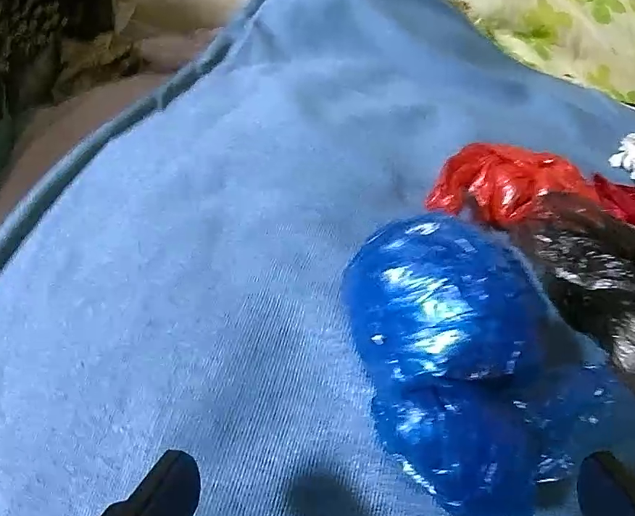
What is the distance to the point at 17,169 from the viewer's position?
0.920 ft

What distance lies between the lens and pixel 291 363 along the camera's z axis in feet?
0.55

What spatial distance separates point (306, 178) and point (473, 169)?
99 mm

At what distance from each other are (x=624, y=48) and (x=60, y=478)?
3.152ft

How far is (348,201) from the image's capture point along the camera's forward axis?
0.814ft

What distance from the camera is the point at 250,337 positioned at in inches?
6.92

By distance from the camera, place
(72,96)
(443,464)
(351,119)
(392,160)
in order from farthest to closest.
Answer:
(72,96) > (351,119) > (392,160) > (443,464)

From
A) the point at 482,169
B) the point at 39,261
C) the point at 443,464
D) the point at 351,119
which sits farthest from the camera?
the point at 351,119

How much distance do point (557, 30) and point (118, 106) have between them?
2.311ft

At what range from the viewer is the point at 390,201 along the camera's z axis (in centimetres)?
25.2

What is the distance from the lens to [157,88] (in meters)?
0.36

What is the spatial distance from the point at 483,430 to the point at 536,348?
0.03 metres

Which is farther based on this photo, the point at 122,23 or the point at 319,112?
the point at 122,23

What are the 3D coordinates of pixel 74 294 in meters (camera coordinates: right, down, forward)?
(-0.117, 0.013, 0.190)

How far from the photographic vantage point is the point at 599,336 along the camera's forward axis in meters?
0.18

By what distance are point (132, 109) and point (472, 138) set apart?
27.0cm

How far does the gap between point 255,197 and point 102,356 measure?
12.1 cm

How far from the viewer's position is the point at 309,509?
0.13 metres

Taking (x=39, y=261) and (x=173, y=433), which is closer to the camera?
(x=173, y=433)

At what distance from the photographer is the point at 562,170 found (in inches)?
8.99

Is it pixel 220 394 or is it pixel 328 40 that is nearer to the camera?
pixel 220 394

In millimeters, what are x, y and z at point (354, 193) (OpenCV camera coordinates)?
(20, -37, 254)

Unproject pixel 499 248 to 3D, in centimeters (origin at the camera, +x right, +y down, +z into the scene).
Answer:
(5.4, -0.4, 12.7)
